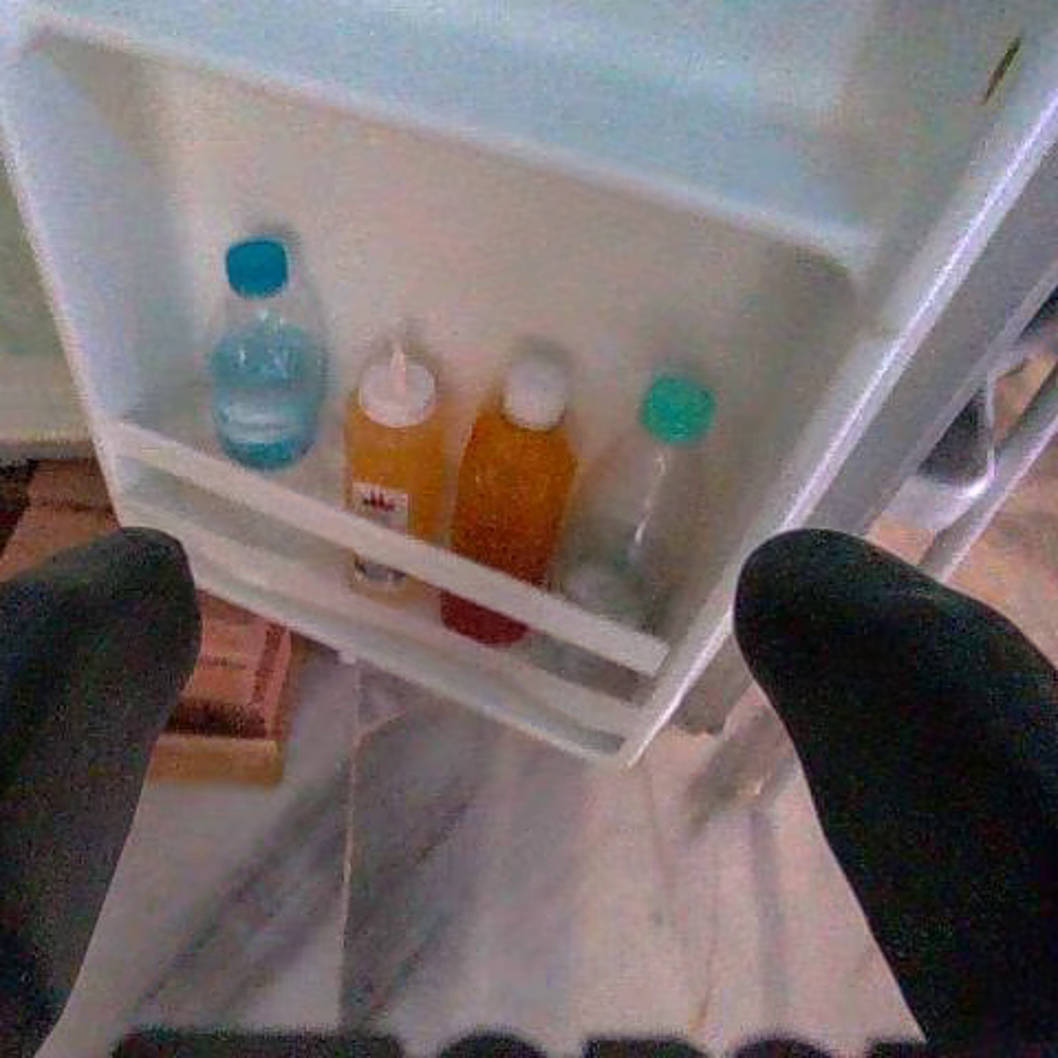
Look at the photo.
What is the maximum extent of the small bottle at (270, 351)?
Options: 4.5 in | 3.1 in | 1.5 in | 2.2 in
-> 4.5 in
